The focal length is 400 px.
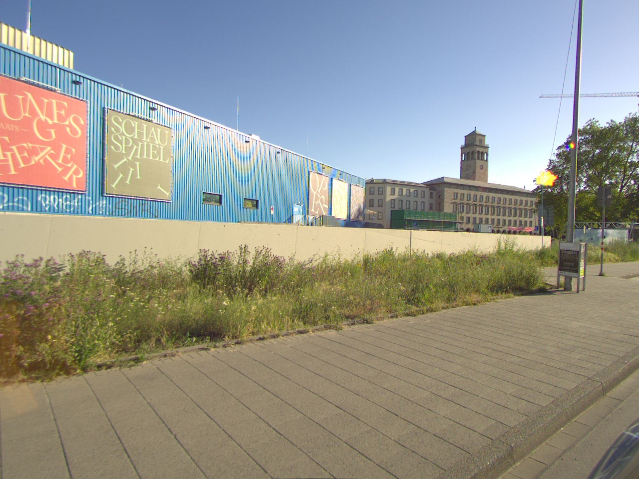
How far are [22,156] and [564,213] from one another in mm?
78238

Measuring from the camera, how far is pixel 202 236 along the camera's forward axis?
8.64 meters

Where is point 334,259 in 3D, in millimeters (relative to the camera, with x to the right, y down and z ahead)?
(407, 557, 11286)

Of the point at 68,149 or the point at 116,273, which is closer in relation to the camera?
the point at 116,273

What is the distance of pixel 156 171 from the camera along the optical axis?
2310 centimetres

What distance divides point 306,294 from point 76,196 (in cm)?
1687

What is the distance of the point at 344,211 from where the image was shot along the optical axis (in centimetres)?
4725

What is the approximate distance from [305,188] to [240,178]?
10.1m

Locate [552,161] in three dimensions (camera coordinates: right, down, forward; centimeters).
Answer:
(4612, -1481, 7850)

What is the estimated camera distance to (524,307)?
776cm

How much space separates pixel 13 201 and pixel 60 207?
75.1 inches

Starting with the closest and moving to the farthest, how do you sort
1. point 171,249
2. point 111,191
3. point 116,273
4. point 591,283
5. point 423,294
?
point 116,273
point 423,294
point 171,249
point 591,283
point 111,191

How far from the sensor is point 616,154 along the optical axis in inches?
2501

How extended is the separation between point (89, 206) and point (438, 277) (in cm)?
1768

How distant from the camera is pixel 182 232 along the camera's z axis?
27.3 feet

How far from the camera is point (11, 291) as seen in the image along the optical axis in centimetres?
379

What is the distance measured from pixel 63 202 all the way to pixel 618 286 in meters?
21.9

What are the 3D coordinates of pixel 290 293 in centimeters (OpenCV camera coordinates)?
(-48, 87, 658)

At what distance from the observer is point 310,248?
35.2ft

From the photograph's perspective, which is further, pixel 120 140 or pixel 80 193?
pixel 120 140

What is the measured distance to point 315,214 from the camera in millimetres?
35909

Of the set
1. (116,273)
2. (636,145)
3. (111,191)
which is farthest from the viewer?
(636,145)

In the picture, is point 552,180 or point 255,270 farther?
point 552,180
